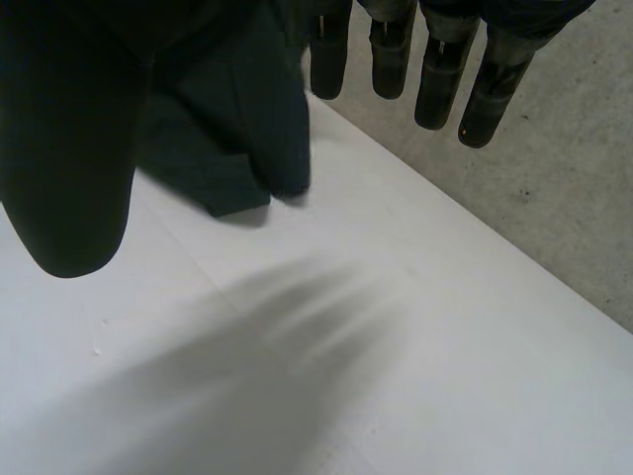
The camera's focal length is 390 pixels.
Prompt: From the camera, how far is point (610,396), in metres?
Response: 0.363

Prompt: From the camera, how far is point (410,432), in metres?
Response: 0.214

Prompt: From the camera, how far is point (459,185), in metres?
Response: 0.673

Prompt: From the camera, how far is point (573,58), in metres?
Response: 0.551

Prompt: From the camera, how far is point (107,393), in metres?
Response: 0.158

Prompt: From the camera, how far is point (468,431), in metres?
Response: 0.235

